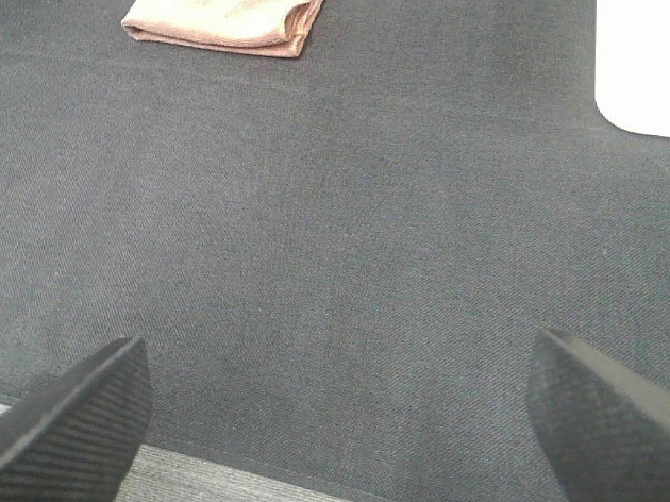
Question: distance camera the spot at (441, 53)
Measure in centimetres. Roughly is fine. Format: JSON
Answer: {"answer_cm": 47}

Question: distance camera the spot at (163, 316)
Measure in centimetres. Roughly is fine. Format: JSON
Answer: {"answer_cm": 37}

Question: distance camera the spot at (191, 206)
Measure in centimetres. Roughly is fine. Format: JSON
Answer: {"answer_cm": 41}

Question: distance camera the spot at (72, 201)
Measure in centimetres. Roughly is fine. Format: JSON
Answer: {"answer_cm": 42}

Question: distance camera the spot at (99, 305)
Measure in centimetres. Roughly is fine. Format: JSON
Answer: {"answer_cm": 38}

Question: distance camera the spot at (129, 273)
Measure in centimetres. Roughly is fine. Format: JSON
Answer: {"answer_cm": 39}

